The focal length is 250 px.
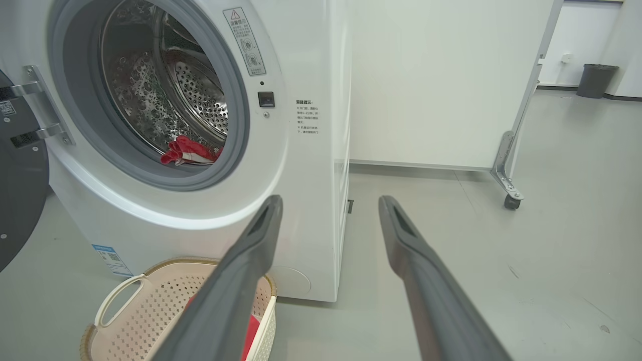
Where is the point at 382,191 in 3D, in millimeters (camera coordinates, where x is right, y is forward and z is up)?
(237, 944, 26)

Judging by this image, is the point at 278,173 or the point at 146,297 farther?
the point at 146,297

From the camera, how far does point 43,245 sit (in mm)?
738

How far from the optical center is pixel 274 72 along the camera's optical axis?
0.308 metres

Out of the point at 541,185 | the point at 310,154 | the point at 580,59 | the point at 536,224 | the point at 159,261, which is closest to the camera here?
the point at 310,154

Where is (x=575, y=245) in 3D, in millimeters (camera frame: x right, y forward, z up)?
(757, 699, -142)

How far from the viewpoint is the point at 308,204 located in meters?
0.399

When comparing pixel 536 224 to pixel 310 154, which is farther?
pixel 536 224

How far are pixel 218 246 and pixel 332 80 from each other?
0.373m

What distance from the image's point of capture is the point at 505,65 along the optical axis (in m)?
0.732

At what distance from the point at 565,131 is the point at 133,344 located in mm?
2225

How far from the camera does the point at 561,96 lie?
2214mm

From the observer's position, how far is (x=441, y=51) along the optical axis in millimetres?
737

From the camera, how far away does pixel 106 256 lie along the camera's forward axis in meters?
0.558

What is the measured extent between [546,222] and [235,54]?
3.318 feet

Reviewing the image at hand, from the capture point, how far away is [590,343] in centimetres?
47.4

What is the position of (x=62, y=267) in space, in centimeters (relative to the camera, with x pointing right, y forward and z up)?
(-72.7, 66.4, -19.6)

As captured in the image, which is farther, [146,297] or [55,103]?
[146,297]

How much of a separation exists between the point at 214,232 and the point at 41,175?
0.932ft

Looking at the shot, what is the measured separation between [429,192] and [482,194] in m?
0.201

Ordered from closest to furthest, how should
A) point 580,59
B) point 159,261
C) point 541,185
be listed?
point 159,261 → point 541,185 → point 580,59

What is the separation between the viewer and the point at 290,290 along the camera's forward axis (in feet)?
1.777

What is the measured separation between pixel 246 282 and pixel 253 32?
1.020 feet
